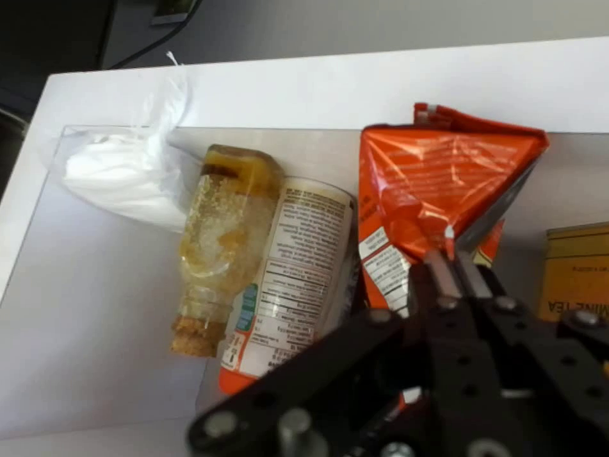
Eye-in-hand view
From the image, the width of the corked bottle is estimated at 4.7 cm.
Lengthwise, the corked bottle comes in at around 12.2 cm.
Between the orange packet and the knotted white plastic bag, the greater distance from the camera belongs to the knotted white plastic bag.
